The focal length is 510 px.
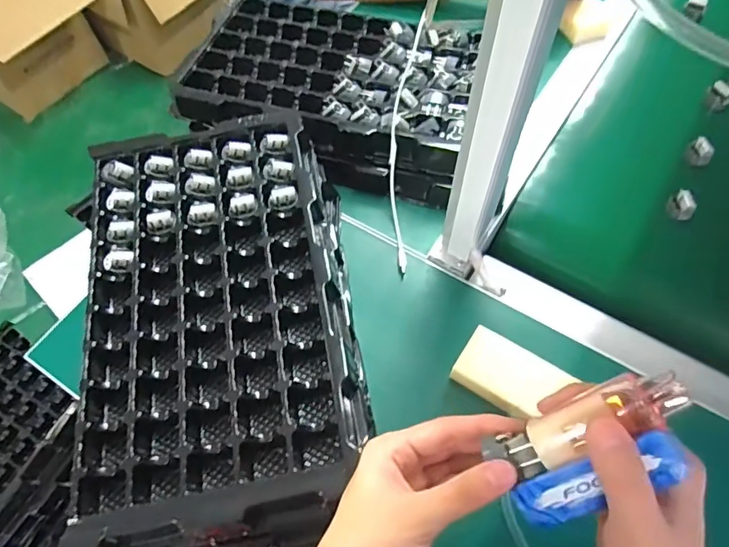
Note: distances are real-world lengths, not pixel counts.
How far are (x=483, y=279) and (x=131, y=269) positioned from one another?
0.34 metres

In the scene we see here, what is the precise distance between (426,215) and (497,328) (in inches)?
5.57

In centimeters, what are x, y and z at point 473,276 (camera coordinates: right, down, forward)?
(11.5, 0.3, 53.6)

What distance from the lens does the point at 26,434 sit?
67.9cm

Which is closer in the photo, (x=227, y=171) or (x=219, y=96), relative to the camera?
(x=227, y=171)

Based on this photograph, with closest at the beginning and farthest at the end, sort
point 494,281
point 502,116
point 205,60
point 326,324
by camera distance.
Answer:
point 502,116, point 326,324, point 494,281, point 205,60

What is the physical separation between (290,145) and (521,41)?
0.25 metres

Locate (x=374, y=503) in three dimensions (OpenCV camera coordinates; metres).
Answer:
(0.005, 0.120, 0.260)

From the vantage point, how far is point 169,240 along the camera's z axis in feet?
1.49

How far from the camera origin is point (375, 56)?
23.21 inches

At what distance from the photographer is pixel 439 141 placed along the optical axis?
0.52m

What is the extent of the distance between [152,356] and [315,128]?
0.28m

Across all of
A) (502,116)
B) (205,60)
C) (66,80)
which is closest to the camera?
(502,116)

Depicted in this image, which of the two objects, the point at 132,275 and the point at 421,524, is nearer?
the point at 421,524

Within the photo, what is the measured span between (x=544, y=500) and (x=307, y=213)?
29.1 centimetres

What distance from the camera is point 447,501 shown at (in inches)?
9.86

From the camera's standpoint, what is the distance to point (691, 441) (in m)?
0.43

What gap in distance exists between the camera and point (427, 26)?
0.61 m

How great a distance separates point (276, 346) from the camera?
15.15 inches

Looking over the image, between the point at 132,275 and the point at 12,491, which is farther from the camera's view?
the point at 12,491

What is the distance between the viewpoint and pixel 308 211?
1.453ft

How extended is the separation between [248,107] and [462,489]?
1.492ft

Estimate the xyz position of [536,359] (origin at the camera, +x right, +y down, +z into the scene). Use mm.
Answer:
(149, 75, 438)
